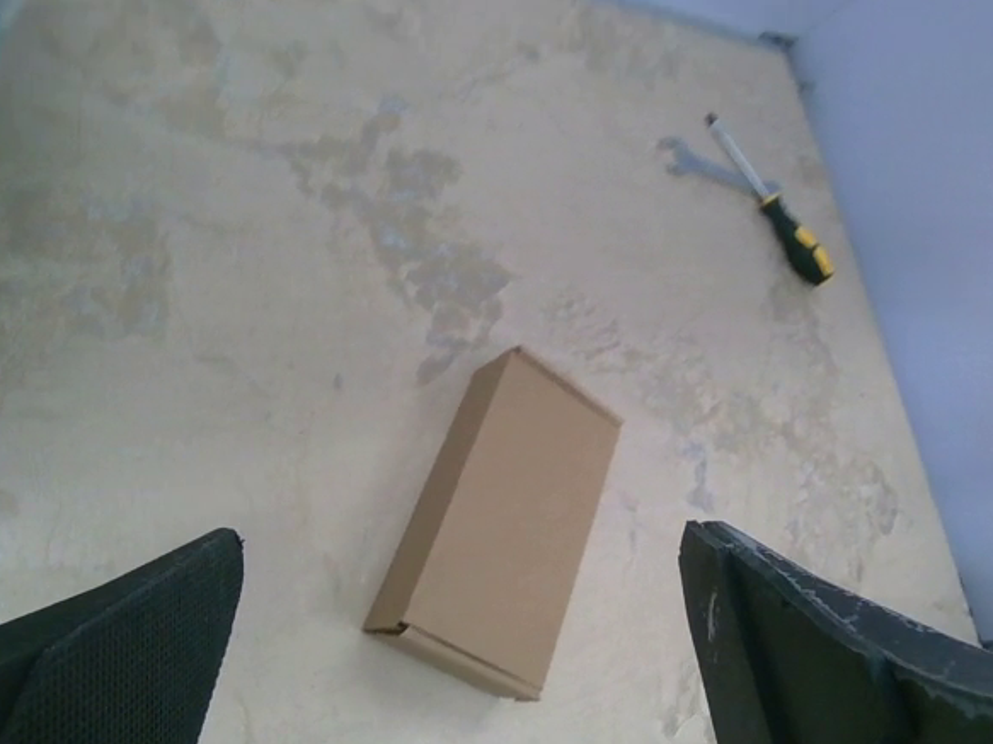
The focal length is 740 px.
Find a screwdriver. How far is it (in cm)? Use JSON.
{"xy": [808, 254], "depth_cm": 71.1}
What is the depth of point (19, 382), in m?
0.341
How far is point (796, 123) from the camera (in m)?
0.813
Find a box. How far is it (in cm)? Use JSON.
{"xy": [470, 603], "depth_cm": 38.2}
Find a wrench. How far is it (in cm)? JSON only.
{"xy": [687, 164], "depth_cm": 68.0}
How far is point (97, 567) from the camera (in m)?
0.340
